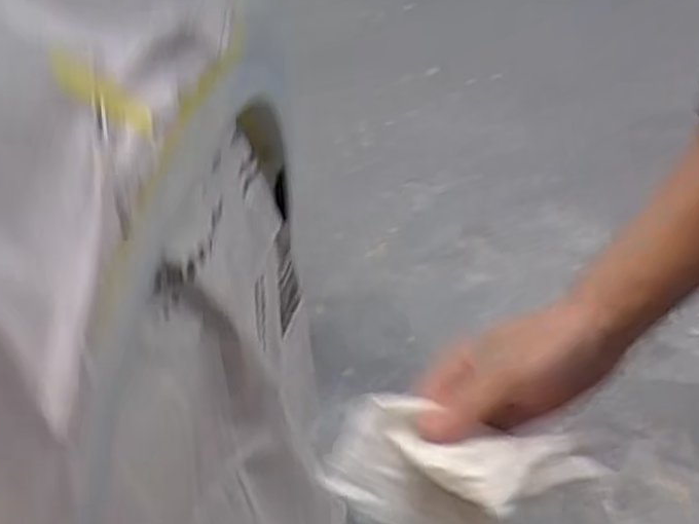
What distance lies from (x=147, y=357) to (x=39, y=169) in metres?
0.228

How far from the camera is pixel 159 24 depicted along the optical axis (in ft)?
1.675

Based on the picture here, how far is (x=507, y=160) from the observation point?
187.2cm

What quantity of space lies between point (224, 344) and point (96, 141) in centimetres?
30.5

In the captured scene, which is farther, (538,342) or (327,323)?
(327,323)

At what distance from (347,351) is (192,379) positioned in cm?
82.6

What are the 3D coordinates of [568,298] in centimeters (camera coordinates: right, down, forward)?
(12.7, 2.1, 45.0)

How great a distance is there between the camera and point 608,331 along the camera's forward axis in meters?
0.435

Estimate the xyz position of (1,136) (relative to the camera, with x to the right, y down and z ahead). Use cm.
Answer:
(-15.9, -5.8, 34.9)

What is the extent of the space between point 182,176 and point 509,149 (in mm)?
1458

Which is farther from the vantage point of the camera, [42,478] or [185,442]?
[185,442]

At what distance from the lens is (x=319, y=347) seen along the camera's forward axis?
141.2 centimetres

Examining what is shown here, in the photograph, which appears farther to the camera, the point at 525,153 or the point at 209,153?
the point at 525,153

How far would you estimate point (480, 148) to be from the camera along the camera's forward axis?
1.917 meters

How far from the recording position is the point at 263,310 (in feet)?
2.701

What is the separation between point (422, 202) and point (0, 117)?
1417 millimetres

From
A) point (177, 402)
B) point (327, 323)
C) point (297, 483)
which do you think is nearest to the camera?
point (177, 402)

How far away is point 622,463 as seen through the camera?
46.65 inches

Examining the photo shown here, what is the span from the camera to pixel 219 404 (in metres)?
0.655

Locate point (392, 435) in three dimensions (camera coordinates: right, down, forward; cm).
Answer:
(2.3, 9.4, 41.8)

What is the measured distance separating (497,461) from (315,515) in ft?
1.675

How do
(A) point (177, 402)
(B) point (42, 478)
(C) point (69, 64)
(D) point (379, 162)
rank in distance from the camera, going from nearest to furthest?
(B) point (42, 478) < (C) point (69, 64) < (A) point (177, 402) < (D) point (379, 162)

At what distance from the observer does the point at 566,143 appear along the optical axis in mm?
1915
